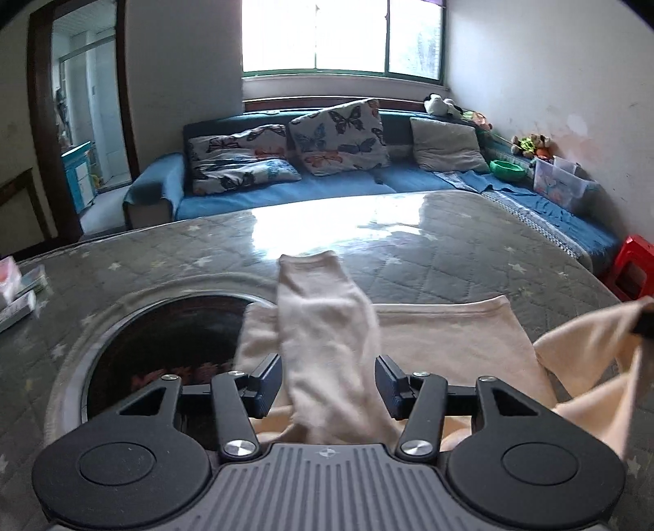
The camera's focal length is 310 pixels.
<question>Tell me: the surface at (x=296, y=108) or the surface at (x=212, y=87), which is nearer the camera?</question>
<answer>surface at (x=212, y=87)</answer>
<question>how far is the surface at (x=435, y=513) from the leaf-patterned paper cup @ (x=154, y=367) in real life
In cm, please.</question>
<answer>no leaf-patterned paper cup visible</answer>
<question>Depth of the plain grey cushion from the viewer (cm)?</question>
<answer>187.2</answer>
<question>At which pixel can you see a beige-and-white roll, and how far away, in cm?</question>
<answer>no beige-and-white roll in view</answer>
